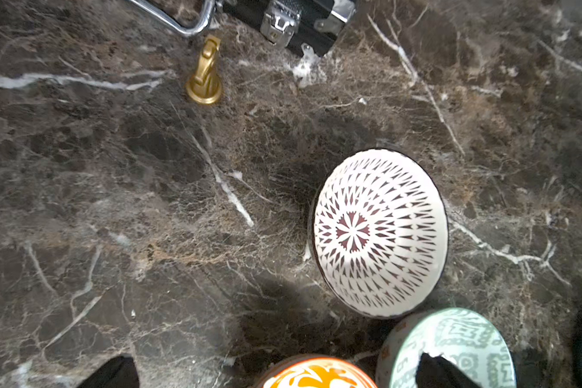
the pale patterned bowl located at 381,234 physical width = 0.102 m.
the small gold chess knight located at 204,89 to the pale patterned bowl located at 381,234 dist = 0.175 m.
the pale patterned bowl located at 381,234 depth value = 0.239 m.
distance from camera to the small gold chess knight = 0.220 m.
